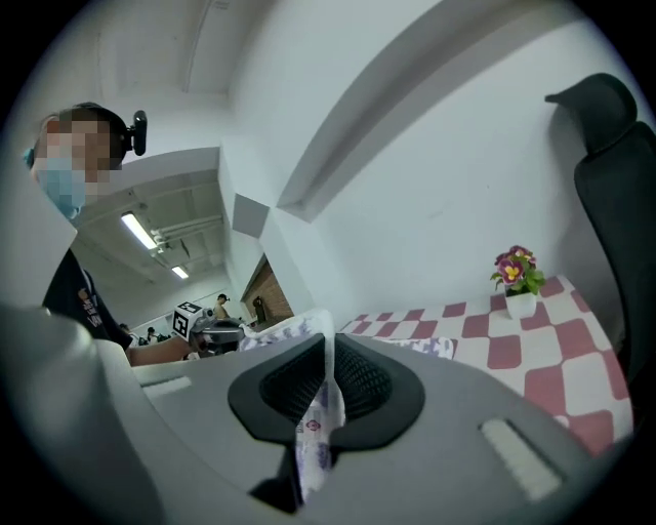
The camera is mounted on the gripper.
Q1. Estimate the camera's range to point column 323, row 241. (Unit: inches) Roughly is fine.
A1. 34 in.

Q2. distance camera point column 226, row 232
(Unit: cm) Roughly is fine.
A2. 271 cm.

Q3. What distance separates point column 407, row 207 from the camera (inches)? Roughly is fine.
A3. 19 in.

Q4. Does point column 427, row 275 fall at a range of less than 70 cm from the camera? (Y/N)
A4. Y.

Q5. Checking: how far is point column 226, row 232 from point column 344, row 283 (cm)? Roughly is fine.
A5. 293 cm.

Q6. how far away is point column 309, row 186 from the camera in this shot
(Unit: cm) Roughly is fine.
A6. 77 cm.

